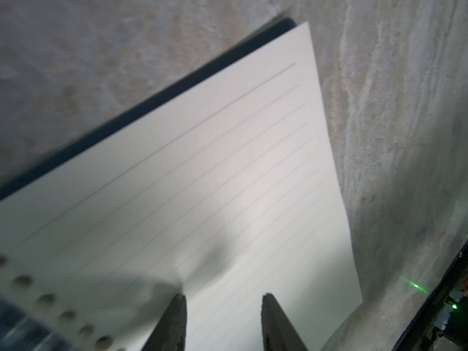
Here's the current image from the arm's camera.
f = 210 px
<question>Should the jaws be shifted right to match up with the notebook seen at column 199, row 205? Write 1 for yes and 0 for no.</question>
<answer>0</answer>
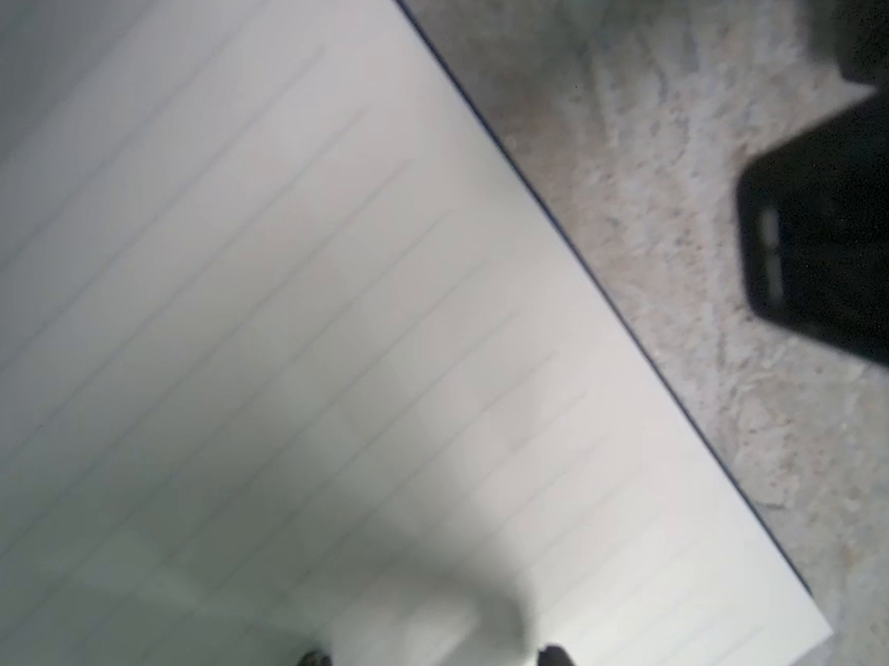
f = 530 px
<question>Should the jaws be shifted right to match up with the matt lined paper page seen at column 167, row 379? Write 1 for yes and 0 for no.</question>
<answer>0</answer>
